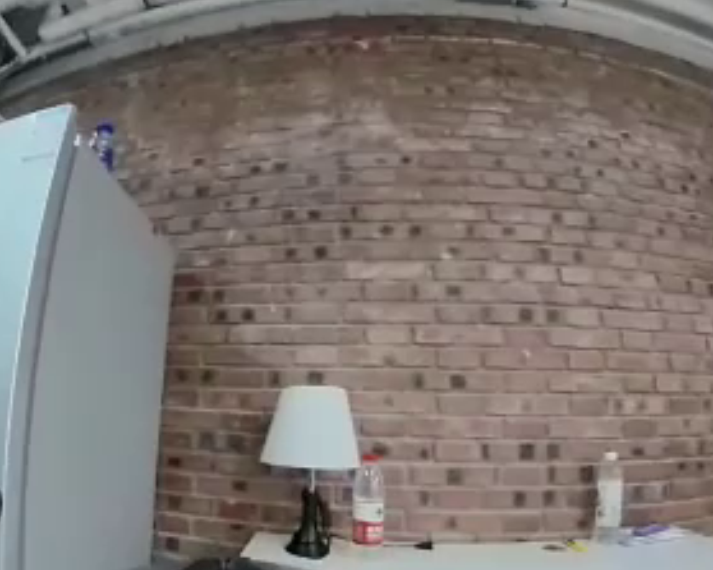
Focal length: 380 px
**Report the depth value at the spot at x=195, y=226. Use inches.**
42.9 inches.

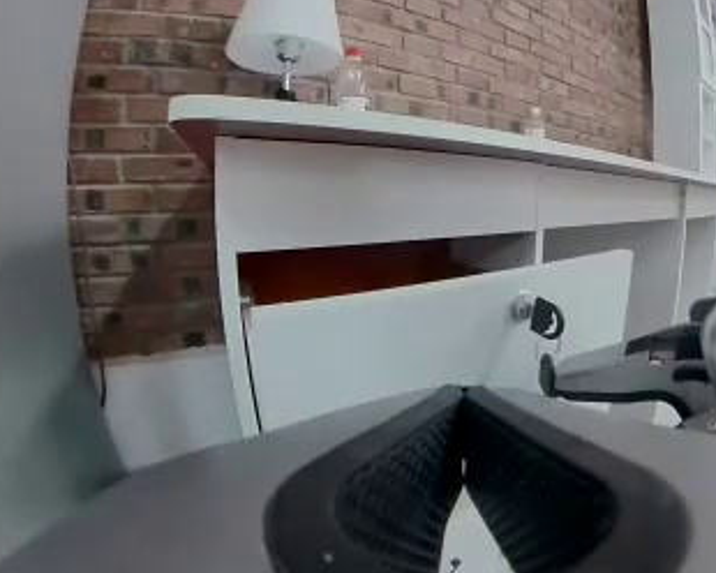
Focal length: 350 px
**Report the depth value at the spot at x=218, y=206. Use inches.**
9.0 inches.

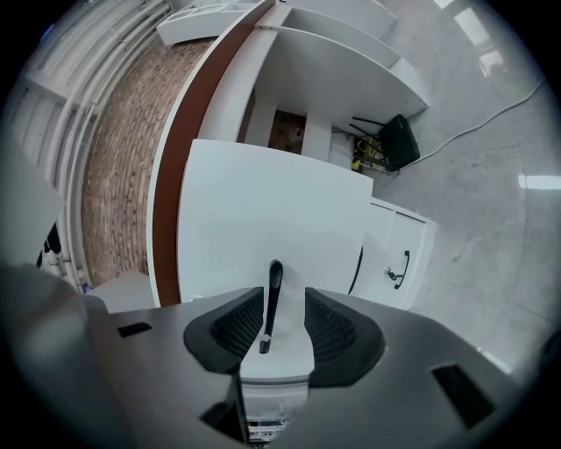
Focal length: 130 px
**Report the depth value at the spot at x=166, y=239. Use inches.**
6.7 inches.

